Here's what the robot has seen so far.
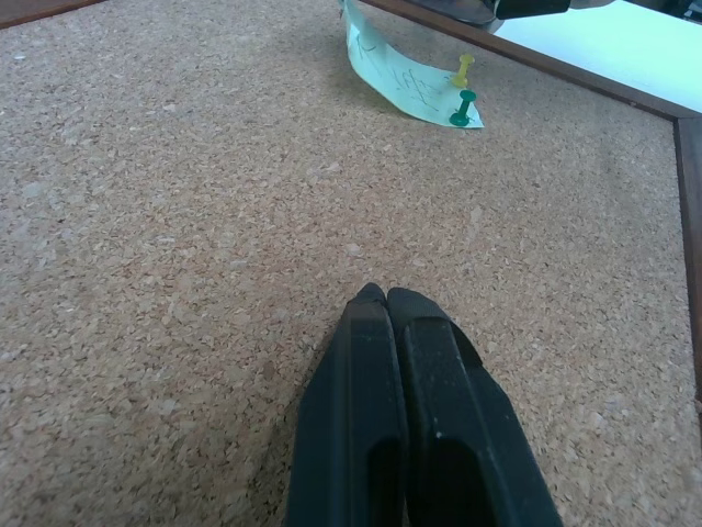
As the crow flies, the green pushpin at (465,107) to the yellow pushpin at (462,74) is 0.035 m.
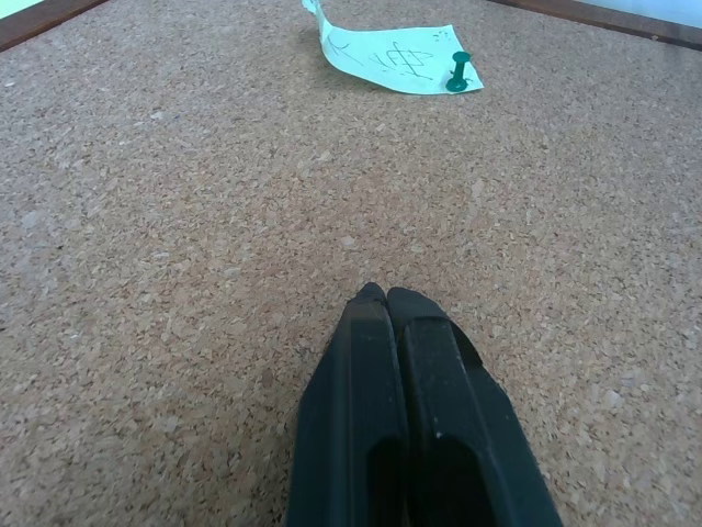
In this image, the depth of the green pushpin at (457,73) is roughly 0.165 m.
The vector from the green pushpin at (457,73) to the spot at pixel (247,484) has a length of 0.155 m.
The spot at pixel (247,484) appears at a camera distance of 0.083 m.
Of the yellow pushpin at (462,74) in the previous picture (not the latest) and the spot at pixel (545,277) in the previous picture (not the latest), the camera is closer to the spot at pixel (545,277) in the previous picture (not the latest).
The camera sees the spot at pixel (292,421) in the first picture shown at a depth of 0.089 m.
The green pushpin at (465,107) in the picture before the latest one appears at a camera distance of 0.173 m.
